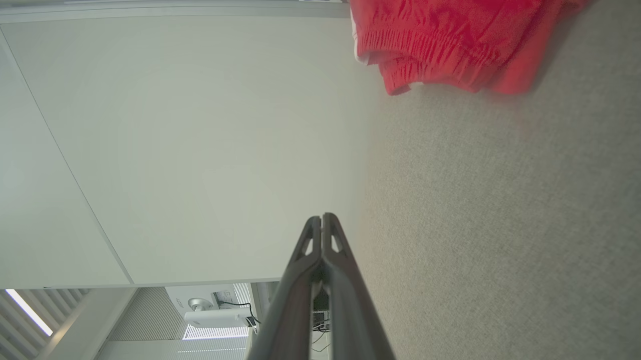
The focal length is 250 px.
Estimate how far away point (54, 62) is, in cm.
61.0
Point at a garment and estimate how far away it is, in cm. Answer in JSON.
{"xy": [466, 44], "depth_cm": 12.8}
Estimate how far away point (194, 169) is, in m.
0.801
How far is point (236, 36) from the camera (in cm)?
60.4
